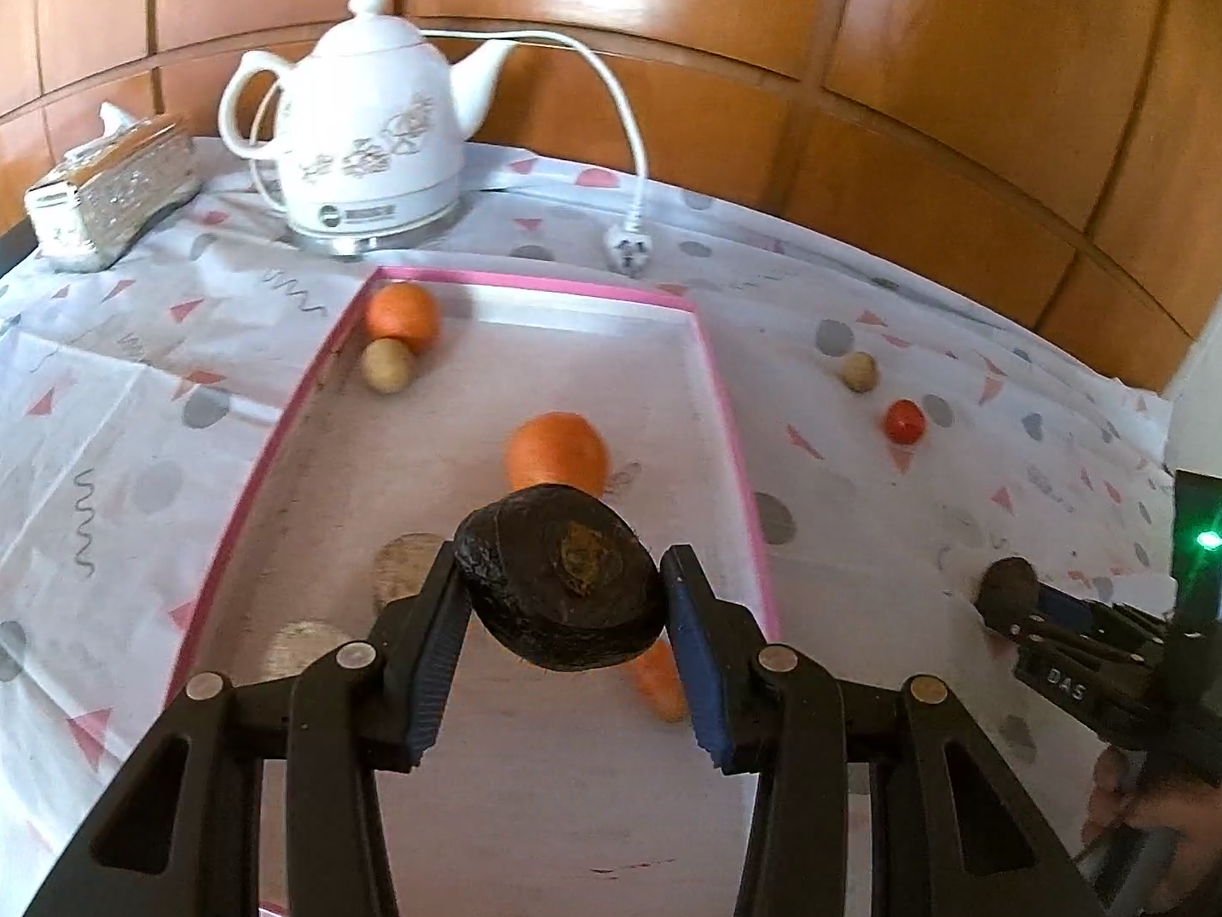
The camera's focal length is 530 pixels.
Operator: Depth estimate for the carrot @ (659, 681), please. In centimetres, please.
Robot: about 14.8 cm
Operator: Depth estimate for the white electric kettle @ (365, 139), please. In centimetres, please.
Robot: about 29.0 cm
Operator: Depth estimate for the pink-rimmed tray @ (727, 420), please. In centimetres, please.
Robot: about 22.2 cm
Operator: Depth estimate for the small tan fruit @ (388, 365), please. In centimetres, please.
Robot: about 23.1 cm
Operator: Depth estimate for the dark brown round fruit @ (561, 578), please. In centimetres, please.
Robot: about 10.0 cm
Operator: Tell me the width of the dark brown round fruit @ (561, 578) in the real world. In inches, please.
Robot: about 1.5 in
